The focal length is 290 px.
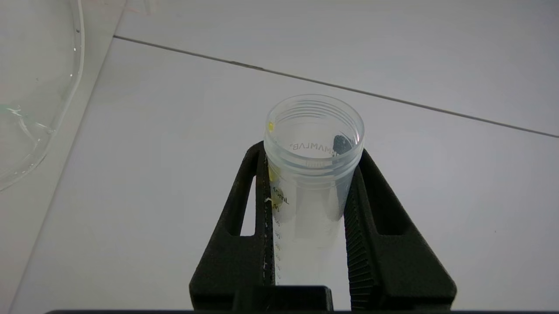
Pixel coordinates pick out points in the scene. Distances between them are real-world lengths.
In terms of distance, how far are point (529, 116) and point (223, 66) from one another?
0.475 meters

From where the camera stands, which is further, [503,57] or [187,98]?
[503,57]

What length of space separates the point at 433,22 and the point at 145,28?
448 millimetres

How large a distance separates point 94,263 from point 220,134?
18.7cm

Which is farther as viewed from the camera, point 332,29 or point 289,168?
point 332,29

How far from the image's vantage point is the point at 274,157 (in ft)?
0.445

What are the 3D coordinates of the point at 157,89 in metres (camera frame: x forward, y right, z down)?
(0.350, -0.154, -0.089)

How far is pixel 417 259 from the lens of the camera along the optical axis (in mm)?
100

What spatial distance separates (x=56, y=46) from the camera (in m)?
0.256

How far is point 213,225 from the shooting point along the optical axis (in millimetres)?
316

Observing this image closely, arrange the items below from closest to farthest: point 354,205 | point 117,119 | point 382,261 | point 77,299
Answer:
point 382,261 < point 354,205 < point 77,299 < point 117,119

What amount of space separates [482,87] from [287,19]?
1.071ft

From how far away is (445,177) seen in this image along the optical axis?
0.392m

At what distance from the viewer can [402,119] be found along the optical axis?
1.345ft

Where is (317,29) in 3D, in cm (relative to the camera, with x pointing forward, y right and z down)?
(43.0, 5.5, -19.9)

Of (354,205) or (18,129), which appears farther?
(18,129)

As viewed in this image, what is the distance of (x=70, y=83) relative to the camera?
28.6 centimetres

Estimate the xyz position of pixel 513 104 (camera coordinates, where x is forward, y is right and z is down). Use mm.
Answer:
(447, 368, -89)

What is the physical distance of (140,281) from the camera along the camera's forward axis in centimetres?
28.3

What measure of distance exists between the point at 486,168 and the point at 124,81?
49.8 centimetres

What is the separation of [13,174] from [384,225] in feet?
0.924

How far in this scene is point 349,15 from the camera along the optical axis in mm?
447

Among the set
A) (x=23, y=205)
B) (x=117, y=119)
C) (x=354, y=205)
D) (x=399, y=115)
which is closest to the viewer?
(x=354, y=205)
